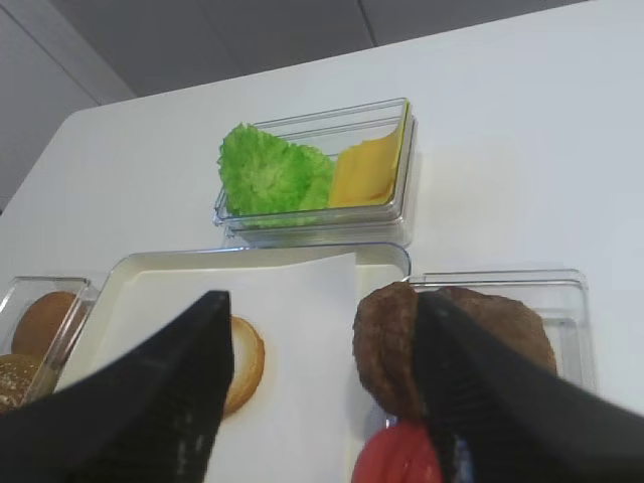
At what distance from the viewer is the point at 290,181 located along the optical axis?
537mm

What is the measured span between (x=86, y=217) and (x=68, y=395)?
726mm

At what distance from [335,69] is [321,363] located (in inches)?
17.03

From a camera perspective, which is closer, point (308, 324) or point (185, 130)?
point (308, 324)

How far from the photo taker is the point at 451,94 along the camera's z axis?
573mm

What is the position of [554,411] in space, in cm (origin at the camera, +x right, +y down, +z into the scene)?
(3.1, 2.5, 6.6)

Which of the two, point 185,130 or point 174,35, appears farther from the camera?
point 174,35

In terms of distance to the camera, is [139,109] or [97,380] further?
[139,109]

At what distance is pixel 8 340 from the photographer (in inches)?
23.45

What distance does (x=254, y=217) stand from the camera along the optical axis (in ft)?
1.59

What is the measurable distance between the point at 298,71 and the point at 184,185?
238mm

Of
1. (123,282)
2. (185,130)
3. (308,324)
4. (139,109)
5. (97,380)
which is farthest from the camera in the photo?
(139,109)

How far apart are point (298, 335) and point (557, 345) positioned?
0.719ft

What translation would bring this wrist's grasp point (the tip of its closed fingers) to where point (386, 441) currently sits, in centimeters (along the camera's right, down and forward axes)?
(4.0, 11.2, 19.3)

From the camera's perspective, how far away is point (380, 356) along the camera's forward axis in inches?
12.96

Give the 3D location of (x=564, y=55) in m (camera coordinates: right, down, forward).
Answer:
(0.260, -0.185, 0.538)

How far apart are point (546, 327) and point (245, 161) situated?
327mm

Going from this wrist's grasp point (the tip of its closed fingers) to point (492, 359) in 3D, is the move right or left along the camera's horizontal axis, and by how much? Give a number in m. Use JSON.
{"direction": "right", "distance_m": 0.029}

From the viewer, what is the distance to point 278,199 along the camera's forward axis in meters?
0.53

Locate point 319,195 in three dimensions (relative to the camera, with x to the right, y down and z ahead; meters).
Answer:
(-0.006, -0.032, 0.516)

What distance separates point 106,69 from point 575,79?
136.9 centimetres

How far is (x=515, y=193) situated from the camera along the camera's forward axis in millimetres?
459

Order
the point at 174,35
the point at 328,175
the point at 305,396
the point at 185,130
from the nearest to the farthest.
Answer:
the point at 305,396
the point at 328,175
the point at 185,130
the point at 174,35

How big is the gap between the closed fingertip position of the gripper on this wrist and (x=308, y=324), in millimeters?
348

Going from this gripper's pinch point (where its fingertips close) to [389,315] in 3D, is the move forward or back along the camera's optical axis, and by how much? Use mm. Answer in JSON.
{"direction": "forward", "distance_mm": 219}

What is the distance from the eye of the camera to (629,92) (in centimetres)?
47.7

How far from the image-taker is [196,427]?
9.4 cm
